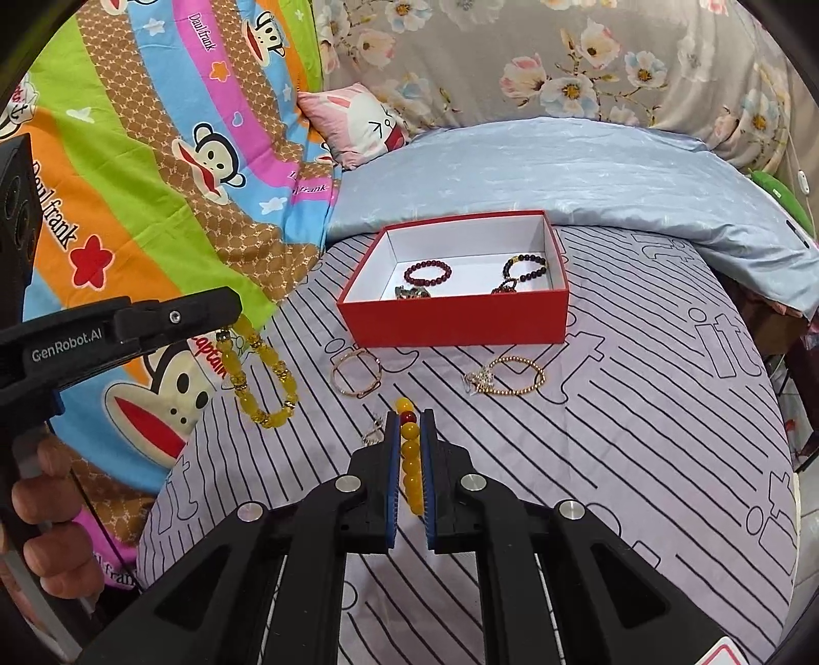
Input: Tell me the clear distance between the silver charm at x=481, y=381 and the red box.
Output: Approximately 1.0 inches
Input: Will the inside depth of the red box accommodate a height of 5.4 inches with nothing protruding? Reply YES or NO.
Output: NO
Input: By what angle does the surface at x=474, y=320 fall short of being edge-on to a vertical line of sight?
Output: Approximately 3 degrees
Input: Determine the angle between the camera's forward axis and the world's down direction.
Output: Approximately 49 degrees
